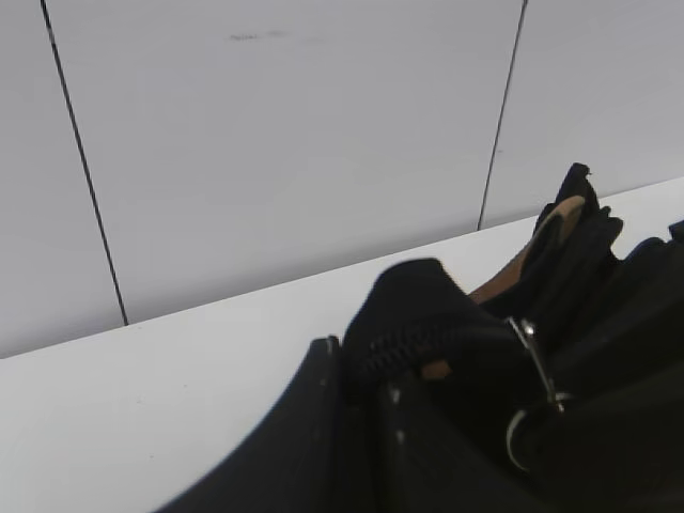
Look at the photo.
farther item, the surface at (141, 98) vs the white panelled wall at (299, 128):
The white panelled wall at (299, 128)
more distant of the surface at (68, 382) / the surface at (581, 33):
The surface at (581, 33)
3D dist the white panelled wall at (299, 128) to the surface at (673, 89):
0.468 metres
closer to viewer the surface at (106, 99) vs the surface at (605, 112):
The surface at (106, 99)
the surface at (673, 89) or the surface at (295, 494) in front:
The surface at (295, 494)
